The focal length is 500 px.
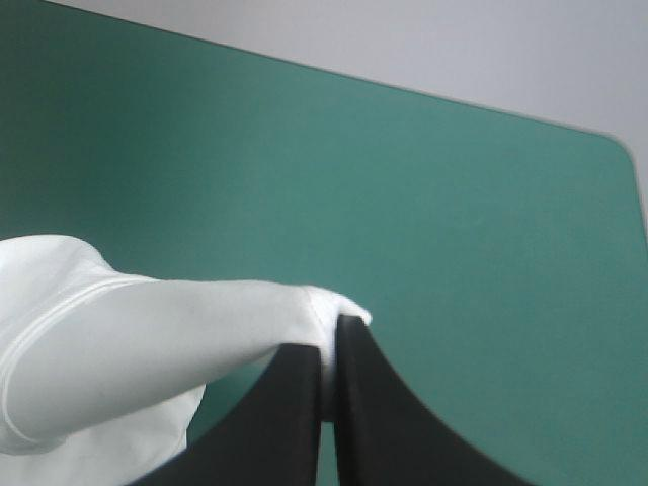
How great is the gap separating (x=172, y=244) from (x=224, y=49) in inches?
8.86

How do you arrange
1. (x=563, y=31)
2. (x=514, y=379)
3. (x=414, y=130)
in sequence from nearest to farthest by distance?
1. (x=514, y=379)
2. (x=414, y=130)
3. (x=563, y=31)

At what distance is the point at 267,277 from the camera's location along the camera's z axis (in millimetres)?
425

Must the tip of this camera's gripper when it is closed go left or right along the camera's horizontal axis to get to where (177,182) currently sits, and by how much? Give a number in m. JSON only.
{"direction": "left", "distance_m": 0.132}

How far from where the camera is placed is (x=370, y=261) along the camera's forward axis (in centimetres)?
44.6

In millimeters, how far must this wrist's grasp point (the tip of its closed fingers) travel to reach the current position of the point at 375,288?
318

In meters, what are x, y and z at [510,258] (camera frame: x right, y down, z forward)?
(0.175, 0.037, 0.470)

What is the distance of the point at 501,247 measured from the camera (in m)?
0.47

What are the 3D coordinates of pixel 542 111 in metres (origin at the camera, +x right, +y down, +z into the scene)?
(0.247, -0.122, 0.570)

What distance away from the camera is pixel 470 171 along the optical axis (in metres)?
0.51

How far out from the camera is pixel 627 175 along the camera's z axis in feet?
1.78

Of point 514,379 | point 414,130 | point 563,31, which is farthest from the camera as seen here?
point 563,31

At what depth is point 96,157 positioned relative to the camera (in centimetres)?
44.8

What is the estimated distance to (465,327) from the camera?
43.3cm

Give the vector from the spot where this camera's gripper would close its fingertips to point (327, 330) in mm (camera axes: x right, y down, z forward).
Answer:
(0, -8, -15)

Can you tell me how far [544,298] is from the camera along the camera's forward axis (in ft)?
1.51

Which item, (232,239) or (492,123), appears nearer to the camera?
(232,239)

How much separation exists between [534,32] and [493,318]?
0.39m

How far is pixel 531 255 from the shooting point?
47.6 centimetres

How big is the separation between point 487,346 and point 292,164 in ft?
0.79

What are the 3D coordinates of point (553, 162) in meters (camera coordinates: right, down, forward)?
(0.243, -0.060, 0.532)

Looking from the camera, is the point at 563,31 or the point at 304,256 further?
the point at 563,31

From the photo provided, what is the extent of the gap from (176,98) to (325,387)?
0.44 metres

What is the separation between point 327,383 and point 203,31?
0.50m

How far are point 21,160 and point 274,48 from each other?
0.879 ft

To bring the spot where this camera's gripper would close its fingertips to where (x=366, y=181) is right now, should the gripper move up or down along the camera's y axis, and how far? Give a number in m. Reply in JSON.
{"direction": "up", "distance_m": 0.069}
